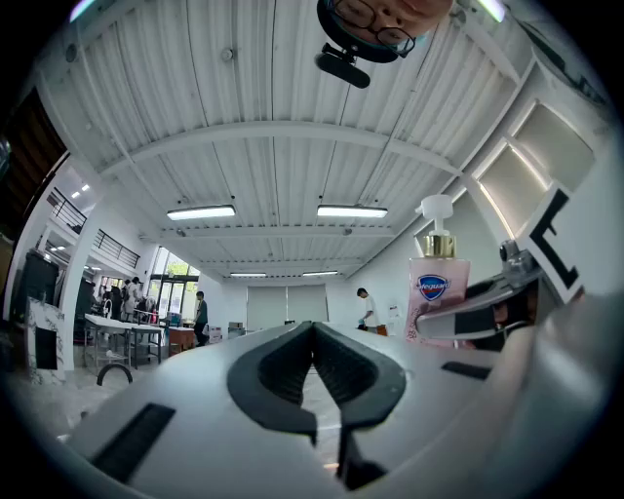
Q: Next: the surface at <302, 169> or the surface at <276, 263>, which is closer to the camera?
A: the surface at <302, 169>
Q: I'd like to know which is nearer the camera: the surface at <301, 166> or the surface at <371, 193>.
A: the surface at <301, 166>
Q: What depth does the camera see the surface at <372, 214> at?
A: 7.9 ft
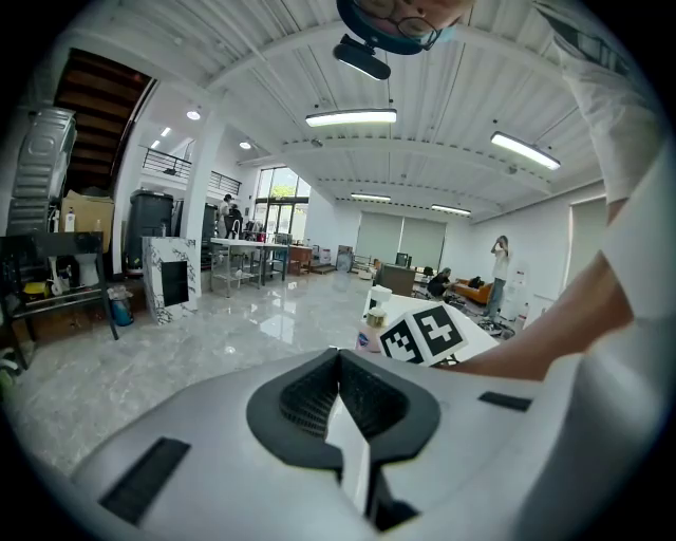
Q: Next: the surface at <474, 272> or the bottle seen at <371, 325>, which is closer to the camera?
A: the bottle seen at <371, 325>
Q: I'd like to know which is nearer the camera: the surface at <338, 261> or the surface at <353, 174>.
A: the surface at <353, 174>
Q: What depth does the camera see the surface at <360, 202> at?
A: 16.6 ft
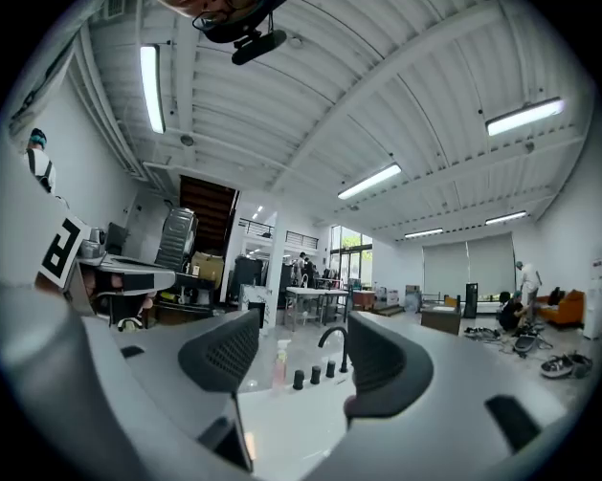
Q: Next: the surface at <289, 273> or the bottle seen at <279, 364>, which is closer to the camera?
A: the bottle seen at <279, 364>
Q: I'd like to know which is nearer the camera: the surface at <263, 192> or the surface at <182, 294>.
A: the surface at <182, 294>
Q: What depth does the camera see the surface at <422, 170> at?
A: 6.3 ft
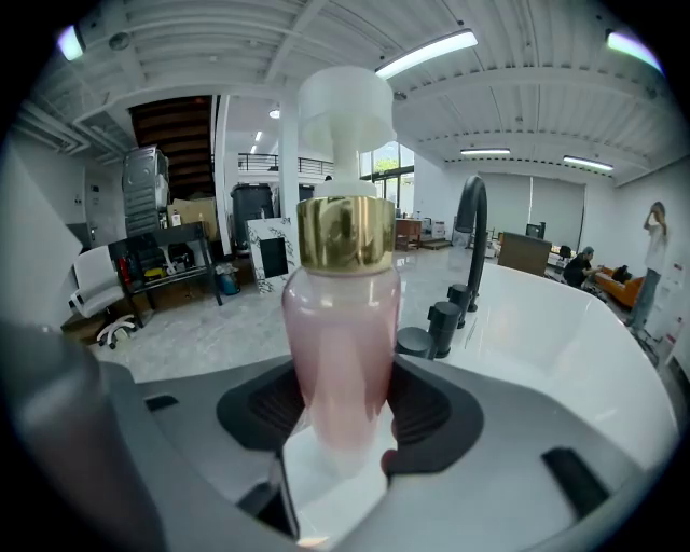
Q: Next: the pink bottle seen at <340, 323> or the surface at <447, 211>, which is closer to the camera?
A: the pink bottle seen at <340, 323>
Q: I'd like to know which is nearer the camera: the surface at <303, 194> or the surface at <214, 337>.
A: the surface at <214, 337>
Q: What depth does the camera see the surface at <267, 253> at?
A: 5.5 ft
